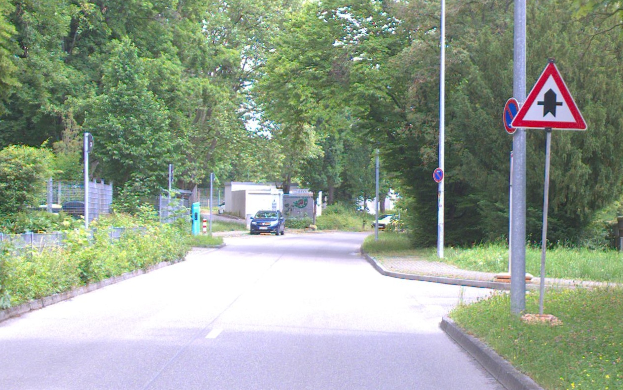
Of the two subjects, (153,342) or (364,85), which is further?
(364,85)

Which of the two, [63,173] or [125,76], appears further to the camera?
[125,76]

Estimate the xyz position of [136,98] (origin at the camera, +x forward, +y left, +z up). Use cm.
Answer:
(7377, 757, 417)

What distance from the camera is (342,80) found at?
62.8 meters

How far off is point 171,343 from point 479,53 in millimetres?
39347

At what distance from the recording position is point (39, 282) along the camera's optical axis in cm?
2335

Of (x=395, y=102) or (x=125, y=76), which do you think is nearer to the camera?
(x=395, y=102)

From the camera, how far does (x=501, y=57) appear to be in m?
53.8

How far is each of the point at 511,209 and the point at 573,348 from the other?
39.7 m

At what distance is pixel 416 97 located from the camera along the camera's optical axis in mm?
60297

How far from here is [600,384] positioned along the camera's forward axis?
12.0 meters

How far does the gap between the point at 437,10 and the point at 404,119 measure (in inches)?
287

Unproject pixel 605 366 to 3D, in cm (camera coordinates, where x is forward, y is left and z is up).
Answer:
(1318, -229, -132)

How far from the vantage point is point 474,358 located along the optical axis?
1737 cm

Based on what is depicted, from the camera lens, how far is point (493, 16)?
59.0 meters

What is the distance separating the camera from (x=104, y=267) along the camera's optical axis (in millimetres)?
29002

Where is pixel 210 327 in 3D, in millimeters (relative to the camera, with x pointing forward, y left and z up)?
(20715, 1232, -1600)

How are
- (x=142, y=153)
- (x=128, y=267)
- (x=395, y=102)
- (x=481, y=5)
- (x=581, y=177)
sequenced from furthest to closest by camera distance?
(x=142, y=153) > (x=395, y=102) > (x=481, y=5) > (x=581, y=177) > (x=128, y=267)

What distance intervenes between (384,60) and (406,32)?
14.5 feet

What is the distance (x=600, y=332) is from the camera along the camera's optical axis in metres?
17.4

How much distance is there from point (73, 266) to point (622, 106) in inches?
1132

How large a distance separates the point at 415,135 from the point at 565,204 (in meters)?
12.7

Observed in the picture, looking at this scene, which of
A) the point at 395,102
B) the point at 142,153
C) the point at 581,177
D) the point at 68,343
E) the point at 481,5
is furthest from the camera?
the point at 142,153
